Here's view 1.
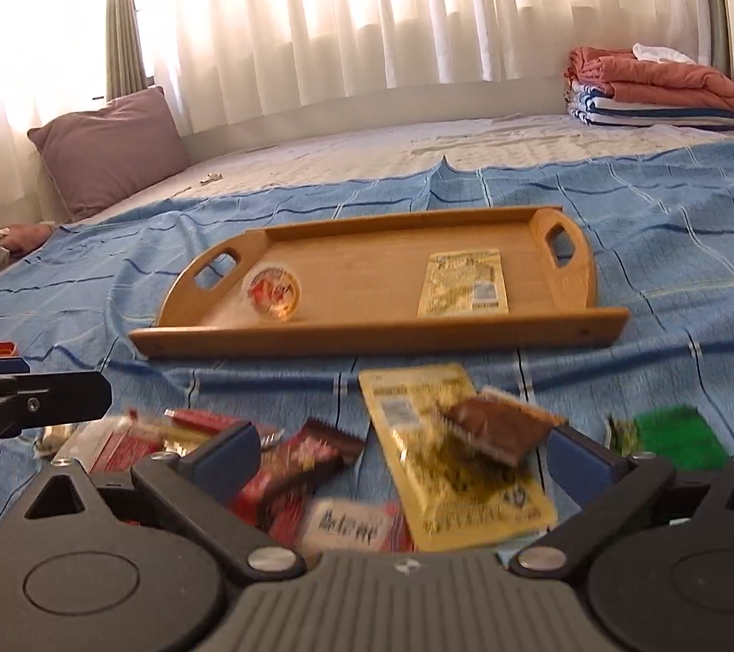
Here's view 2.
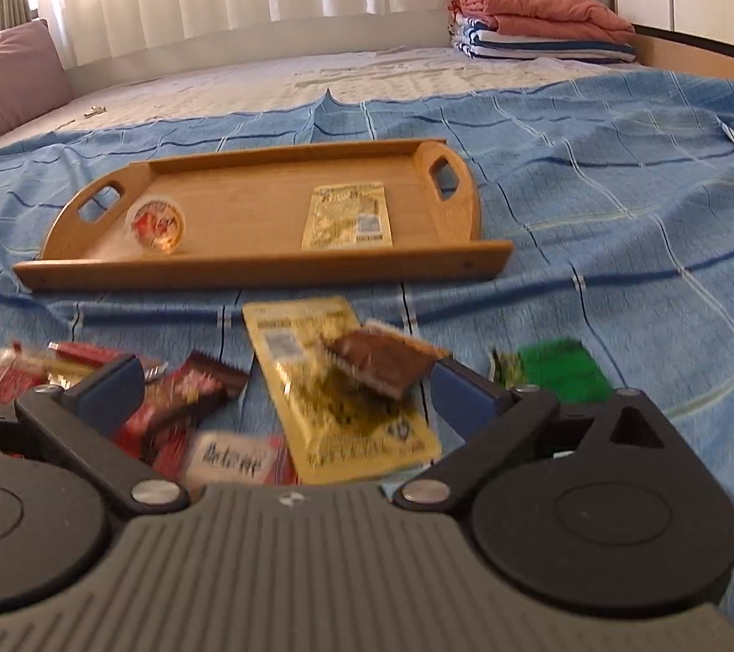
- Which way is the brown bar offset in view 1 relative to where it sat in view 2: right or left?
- Right.
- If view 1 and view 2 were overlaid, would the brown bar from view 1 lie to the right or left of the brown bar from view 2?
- Right.
